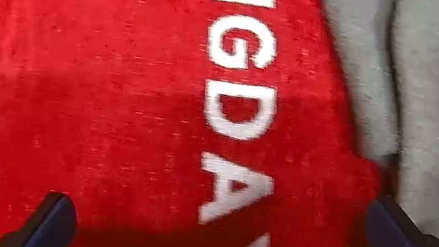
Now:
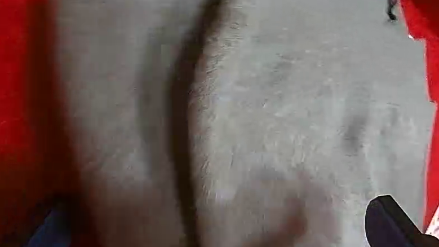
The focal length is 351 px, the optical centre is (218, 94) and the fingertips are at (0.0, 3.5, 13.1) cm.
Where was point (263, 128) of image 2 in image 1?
out of view
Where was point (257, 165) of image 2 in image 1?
out of view
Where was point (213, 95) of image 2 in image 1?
[409, 29]
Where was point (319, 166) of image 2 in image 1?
out of view
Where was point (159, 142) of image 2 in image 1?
[384, 54]
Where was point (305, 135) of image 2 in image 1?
out of view
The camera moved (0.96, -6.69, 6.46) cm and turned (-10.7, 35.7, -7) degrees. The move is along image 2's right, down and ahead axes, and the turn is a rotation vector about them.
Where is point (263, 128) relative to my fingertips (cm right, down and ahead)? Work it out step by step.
Same point in image 1: out of view, so can't triangulate
Depth by eye ≈ 15.1 cm
Right of the camera = (x - centre x) * depth / focal length = (263 - 218) * 15.1 / 351 = 1.9 cm
Down from the camera = (y - centre y) * depth / focal length = (128 - 94) * 15.1 / 351 = 1.5 cm
From the fingertips = (right, down, depth) - fingertips = (1.9, 1.5, 15.1) - (0.0, 3.5, 13.1) = (1.9, -2.0, 2.0) cm
Between the fingers? no
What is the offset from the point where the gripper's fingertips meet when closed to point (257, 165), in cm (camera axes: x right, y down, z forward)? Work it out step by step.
Same point in image 1: out of view, so can't triangulate
Depth by eye ≈ 14.6 cm
Right of the camera = (x - centre x) * depth / focal length = (257 - 218) * 14.6 / 351 = 1.6 cm
Down from the camera = (y - centre y) * depth / focal length = (165 - 94) * 14.6 / 351 = 3.0 cm
From the fingertips = (right, down, depth) - fingertips = (1.6, 3.0, 14.6) - (0.0, 3.5, 13.1) = (1.6, -0.5, 1.5) cm
Between the fingers? no
